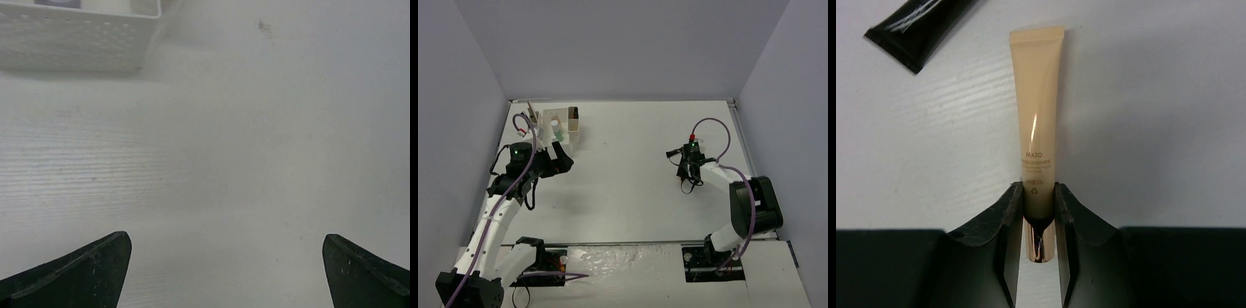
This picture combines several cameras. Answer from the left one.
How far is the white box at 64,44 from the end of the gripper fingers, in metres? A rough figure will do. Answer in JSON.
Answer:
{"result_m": 0.20}
